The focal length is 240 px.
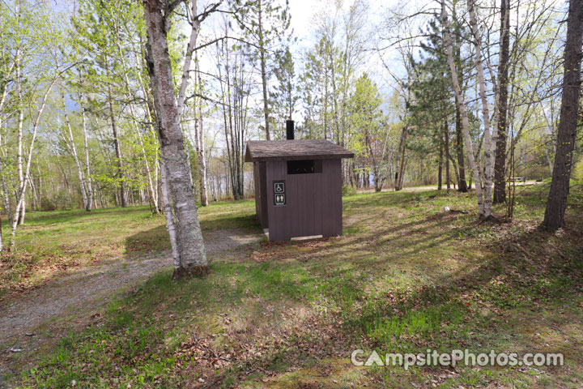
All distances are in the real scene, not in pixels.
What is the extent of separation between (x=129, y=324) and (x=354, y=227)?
741 centimetres

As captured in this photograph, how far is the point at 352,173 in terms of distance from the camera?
1005 inches

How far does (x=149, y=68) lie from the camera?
474 cm

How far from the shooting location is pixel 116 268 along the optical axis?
20.8 ft

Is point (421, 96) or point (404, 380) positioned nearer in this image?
point (404, 380)

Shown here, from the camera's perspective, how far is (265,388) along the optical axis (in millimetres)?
2969

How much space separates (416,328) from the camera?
401 cm

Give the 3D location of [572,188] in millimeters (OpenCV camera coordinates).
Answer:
(12393, -268, 10477)

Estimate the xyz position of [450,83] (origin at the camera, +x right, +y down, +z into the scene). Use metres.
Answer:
(8.20, -5.74, 12.23)

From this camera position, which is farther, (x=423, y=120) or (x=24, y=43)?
(x=423, y=120)

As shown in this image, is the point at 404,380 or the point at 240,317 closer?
the point at 404,380

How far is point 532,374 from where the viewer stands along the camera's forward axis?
9.75 feet

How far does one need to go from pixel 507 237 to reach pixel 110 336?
9355 mm

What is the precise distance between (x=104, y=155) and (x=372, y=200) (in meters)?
25.8

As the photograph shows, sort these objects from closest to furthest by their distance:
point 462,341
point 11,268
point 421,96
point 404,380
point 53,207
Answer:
point 404,380 → point 462,341 → point 11,268 → point 421,96 → point 53,207

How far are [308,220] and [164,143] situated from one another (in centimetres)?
519

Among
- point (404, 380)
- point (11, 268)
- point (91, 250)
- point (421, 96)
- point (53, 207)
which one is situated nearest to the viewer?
point (404, 380)

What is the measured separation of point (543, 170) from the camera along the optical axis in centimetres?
2127

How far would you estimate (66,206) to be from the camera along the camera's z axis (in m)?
20.4

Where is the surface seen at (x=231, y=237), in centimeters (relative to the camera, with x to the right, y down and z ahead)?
(-229, 161, 900)

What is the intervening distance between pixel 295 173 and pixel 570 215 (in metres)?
8.83

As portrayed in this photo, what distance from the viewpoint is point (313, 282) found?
5.07 meters

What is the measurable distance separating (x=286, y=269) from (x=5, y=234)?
11.1 m
